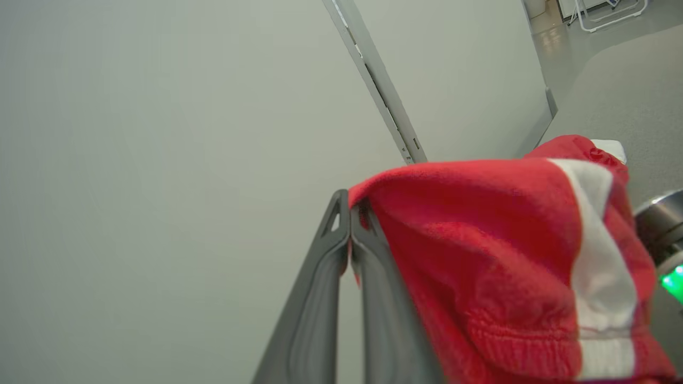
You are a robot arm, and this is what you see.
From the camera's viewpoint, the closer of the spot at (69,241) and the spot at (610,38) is the spot at (69,241).
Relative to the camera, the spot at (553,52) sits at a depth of 2.333 m.
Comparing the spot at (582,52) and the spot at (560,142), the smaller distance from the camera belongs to the spot at (560,142).
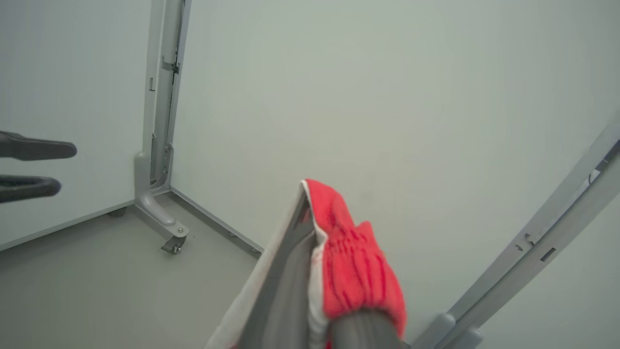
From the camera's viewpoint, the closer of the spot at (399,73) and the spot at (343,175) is the spot at (399,73).
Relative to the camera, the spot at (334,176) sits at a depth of 0.583 m.
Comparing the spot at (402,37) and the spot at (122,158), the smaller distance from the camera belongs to the spot at (402,37).
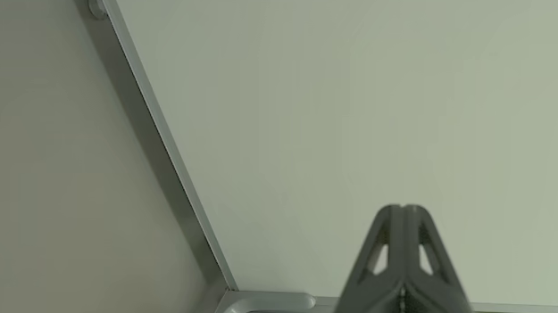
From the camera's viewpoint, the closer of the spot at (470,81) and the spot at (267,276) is the spot at (470,81).
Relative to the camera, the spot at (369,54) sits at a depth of 0.552 m.
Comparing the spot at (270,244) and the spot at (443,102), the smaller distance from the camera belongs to the spot at (443,102).
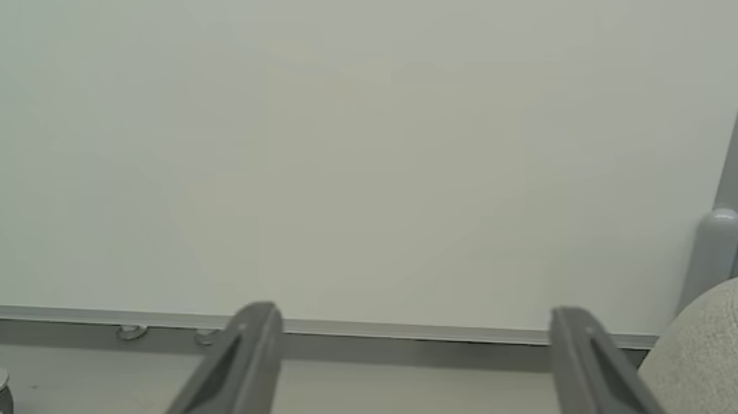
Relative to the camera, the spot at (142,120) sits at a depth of 0.651 m.
